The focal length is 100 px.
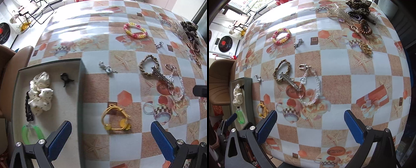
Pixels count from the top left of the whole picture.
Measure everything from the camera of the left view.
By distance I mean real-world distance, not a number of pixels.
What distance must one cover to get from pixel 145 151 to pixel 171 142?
134mm

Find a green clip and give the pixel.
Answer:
(30, 133)

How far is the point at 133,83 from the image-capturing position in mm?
197

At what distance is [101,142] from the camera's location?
163mm

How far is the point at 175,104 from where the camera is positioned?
0.175 m

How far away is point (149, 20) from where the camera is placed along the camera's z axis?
0.880ft

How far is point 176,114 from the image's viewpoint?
0.545 feet

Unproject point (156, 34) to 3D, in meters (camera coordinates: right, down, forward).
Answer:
(0.166, -0.165, 0.243)

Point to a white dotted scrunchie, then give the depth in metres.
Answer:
[40,92], 0.176 metres

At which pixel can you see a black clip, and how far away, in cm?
(66, 79), 19.1 cm

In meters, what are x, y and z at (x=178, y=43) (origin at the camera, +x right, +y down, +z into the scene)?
(0.251, -0.151, 0.232)

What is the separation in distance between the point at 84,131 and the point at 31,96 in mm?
141

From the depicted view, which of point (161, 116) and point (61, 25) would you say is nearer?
point (161, 116)

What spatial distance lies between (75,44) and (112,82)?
0.151 metres

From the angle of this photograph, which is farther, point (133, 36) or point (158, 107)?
point (133, 36)

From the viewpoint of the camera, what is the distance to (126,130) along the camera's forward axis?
0.548ft

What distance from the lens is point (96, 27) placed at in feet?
0.853

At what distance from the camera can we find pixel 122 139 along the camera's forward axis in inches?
6.37

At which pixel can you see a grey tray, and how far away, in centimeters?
(81, 87), 18.4 centimeters

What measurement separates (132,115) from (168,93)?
0.336 ft

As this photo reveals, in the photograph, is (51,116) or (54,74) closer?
(51,116)

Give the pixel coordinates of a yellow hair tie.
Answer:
[116,119]
